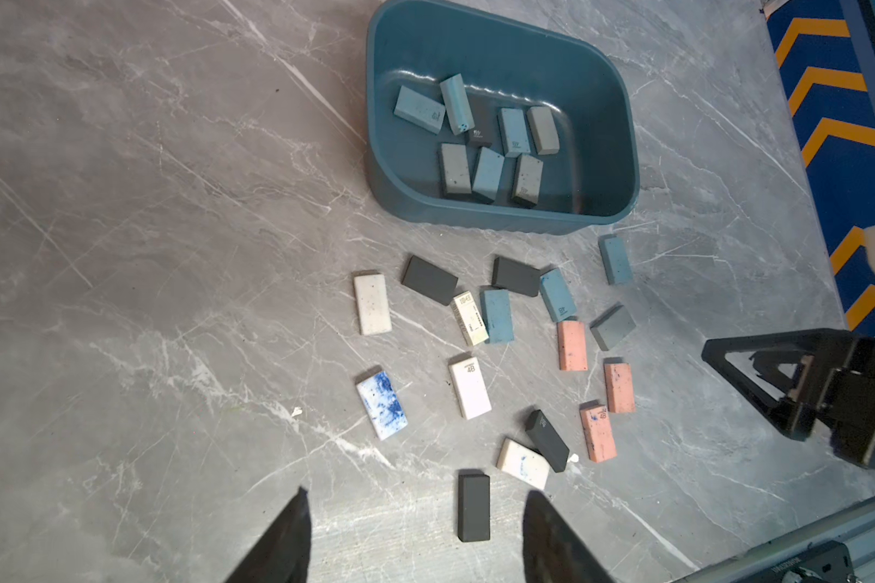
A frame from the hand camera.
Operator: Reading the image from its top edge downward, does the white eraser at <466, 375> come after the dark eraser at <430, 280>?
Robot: yes
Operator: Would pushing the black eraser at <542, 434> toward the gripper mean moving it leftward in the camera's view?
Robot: yes
